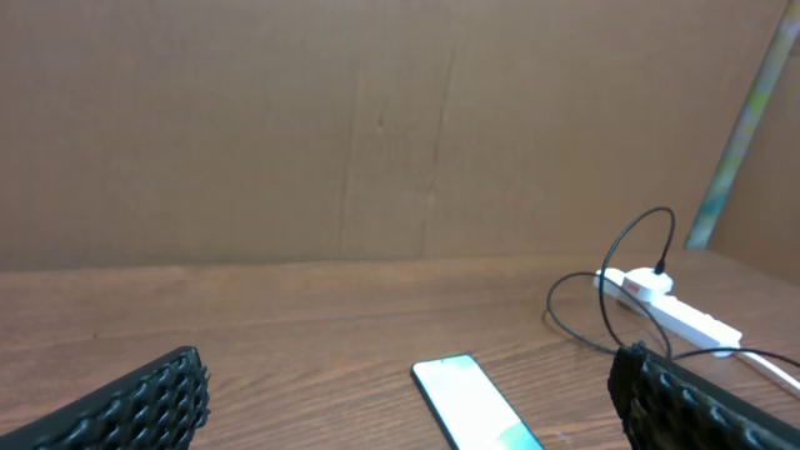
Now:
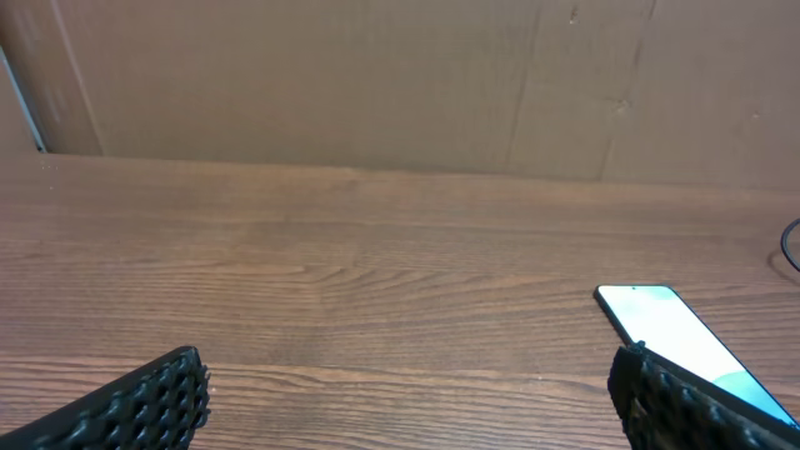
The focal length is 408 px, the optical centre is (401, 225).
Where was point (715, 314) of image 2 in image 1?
[504, 373]
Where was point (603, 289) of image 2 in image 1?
[417, 367]
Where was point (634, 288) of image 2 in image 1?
[442, 361]
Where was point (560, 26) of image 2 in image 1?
[371, 133]
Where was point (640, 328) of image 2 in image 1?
[445, 399]
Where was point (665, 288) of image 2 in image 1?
[467, 356]
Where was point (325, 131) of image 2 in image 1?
[147, 230]
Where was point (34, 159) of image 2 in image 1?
out of view
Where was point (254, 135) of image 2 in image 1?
[56, 238]
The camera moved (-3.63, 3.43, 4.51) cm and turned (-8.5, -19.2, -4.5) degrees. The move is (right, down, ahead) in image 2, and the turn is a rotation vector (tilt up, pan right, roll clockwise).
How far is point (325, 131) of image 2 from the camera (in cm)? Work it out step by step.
In image 1: (147, 230)
Lens distortion: small
Corrected for the turn = (147, 230) rotated by (8.5, 19.2, 4.5) degrees = (310, 159)
Disparity in y = 159 - 131 = 28 px
Pixels from centre = 159 - 225 = -66 px
Depth = (focal length × move down - pixels from centre × move ahead) / disparity = (408 × 3.43 - (-66) × 4.51) / 28 = (1399.44 - (-297.66)) / 28 = 1697.1 / 28 = 60.6 cm
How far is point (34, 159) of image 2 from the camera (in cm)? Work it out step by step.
In image 1: out of view, so can't triangulate
Depth ≈ 58.9 cm
